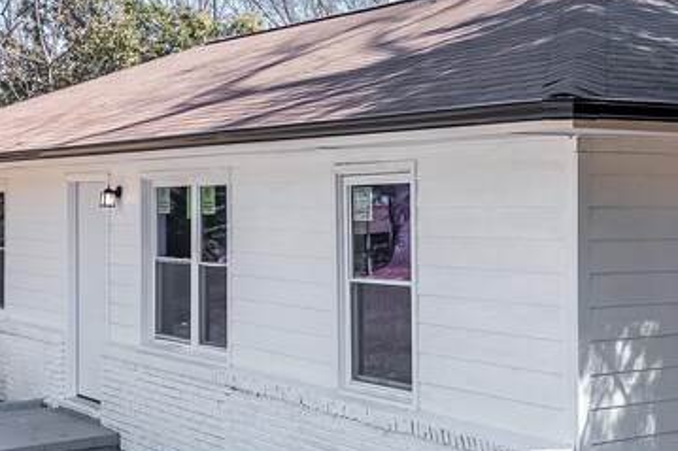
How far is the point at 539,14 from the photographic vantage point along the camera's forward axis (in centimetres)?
761

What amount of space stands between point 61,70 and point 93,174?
19.5 m

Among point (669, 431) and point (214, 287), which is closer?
point (669, 431)

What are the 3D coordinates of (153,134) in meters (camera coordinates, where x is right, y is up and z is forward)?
(-1.42, 0.70, 8.20)

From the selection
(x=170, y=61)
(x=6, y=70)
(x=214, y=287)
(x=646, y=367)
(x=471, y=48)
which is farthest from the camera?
(x=6, y=70)

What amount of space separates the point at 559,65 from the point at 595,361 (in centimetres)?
158

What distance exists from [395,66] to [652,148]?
213 cm

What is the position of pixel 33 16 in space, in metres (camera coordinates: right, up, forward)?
(-8.38, 5.76, 29.18)

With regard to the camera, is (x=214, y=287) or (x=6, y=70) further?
(x=6, y=70)

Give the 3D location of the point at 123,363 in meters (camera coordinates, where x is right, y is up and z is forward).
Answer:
(-1.91, -1.22, 9.40)

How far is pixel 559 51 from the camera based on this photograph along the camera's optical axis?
20.5ft

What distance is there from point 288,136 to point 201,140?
104cm

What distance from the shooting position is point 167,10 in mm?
26491

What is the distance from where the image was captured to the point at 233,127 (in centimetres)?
730

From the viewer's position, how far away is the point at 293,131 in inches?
262

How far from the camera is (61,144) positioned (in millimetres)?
9473

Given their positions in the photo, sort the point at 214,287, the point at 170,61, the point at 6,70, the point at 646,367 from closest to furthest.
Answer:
the point at 646,367, the point at 214,287, the point at 170,61, the point at 6,70

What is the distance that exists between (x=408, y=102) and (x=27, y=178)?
6.15 meters

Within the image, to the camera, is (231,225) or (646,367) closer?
(646,367)

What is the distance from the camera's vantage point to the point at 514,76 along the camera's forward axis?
19.6 ft

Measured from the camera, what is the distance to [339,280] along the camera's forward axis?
7.21 meters

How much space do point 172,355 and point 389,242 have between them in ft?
9.15

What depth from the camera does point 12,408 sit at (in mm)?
10151
